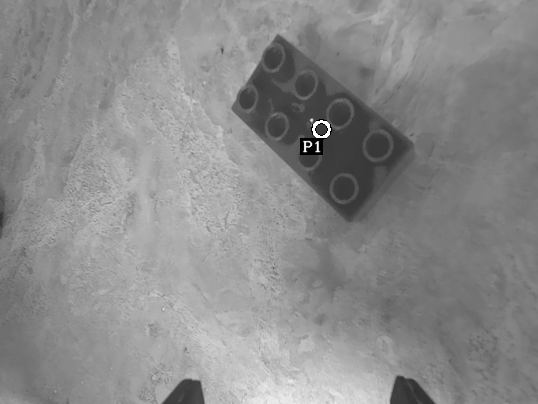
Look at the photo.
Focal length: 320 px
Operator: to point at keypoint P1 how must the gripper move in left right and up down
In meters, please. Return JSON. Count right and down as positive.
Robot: {"right_m": 0.01, "down_m": -0.06}
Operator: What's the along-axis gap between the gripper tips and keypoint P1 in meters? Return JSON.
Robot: {"value_m": 0.05}
